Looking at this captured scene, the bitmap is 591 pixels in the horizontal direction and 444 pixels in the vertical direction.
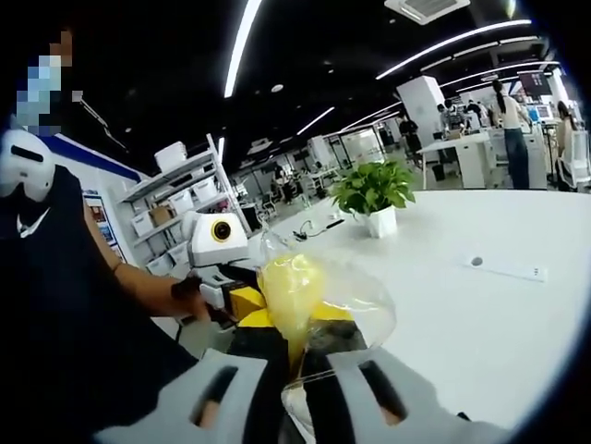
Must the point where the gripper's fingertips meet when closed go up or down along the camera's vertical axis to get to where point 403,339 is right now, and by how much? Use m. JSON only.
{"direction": "down", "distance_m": 0.203}

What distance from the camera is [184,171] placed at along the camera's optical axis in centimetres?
221.1

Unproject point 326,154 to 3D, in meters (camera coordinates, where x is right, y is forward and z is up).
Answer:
(0.857, 5.398, 1.856)

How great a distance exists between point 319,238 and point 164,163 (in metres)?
2.198

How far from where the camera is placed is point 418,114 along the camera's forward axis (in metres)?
3.668

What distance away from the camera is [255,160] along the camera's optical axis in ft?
17.612

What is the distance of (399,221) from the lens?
2.721 feet

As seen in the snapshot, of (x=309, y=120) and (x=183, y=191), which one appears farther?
(x=309, y=120)

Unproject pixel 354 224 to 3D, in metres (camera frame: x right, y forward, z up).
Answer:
(0.319, 1.053, -0.029)

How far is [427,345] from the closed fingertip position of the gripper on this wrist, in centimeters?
34.8

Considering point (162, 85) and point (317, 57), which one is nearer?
point (162, 85)

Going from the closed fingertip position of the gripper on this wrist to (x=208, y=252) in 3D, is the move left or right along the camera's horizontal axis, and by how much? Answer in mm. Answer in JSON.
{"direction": "left", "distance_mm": 117}

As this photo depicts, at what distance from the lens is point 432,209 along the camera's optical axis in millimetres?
762

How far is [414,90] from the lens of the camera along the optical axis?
11.187ft

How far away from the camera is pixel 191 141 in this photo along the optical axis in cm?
364.1

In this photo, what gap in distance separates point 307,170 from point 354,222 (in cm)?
482.2

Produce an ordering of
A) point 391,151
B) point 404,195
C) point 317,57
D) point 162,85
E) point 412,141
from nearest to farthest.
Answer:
point 404,195, point 162,85, point 317,57, point 412,141, point 391,151

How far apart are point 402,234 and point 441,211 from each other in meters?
0.245

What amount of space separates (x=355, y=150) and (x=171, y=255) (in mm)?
5118

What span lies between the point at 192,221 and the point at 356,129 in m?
5.753

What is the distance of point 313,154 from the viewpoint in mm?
5572

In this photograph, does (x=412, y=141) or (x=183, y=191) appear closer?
(x=183, y=191)

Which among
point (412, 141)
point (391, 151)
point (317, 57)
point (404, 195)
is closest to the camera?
point (404, 195)

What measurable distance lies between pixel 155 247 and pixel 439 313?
10.632ft

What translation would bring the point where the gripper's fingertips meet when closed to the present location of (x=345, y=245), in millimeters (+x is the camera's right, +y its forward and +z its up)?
(212, 739, -66)

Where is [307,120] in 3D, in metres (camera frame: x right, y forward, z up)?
(0.290, 5.050, 2.795)

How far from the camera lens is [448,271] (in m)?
0.407
